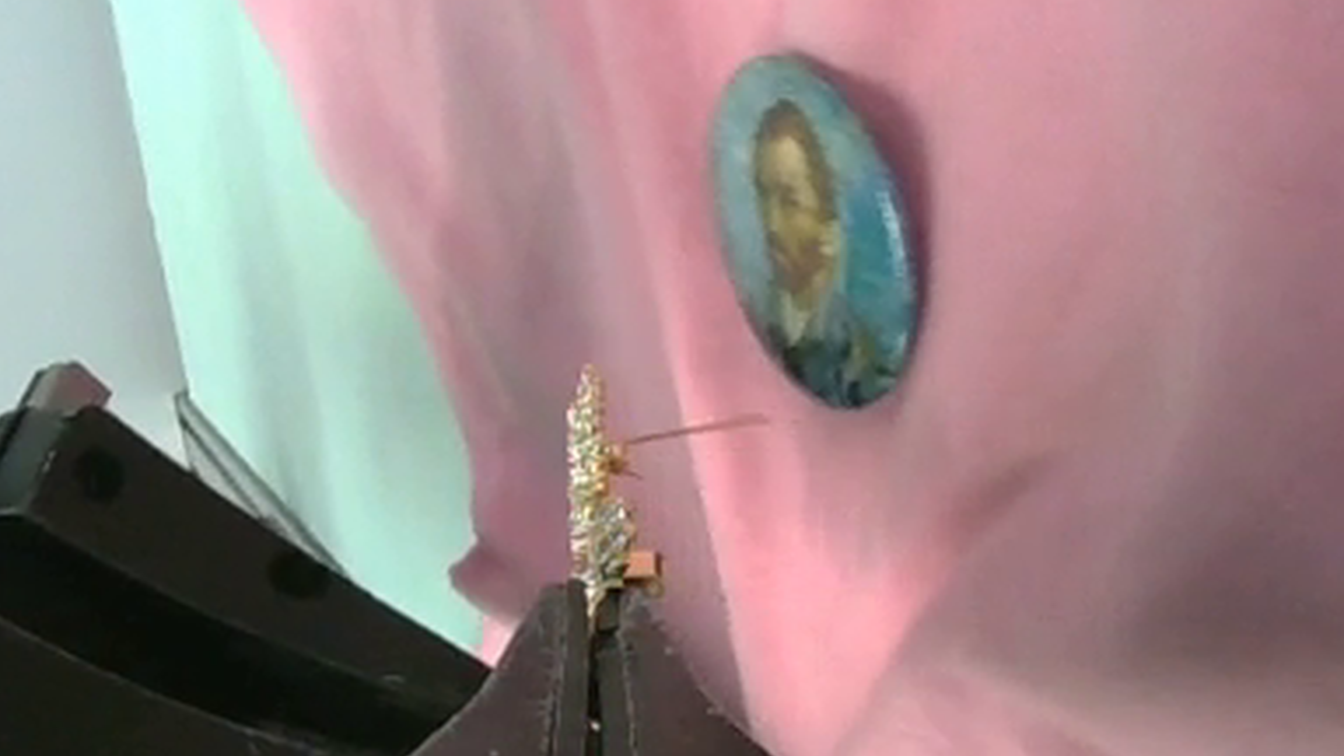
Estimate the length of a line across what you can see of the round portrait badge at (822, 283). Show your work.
True size ≈ 4.2 cm
Edge pixels: (785, 57), (844, 409)
Size in pixels = √((844 - 785)² + (409 - 57)²) = 357 px
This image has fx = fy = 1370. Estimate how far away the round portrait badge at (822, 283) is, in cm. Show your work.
Depth = focal length × true size / size in pixels = 1370 × 4.2 / 357 = 16.1 cm
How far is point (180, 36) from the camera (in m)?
0.53
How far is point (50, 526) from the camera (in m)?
0.19
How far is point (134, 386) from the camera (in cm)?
77.5
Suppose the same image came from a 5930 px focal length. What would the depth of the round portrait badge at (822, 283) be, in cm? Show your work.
Depth = focal length × true size / size in pixels = 5930 × 4.2 / 357 = 69.8 cm
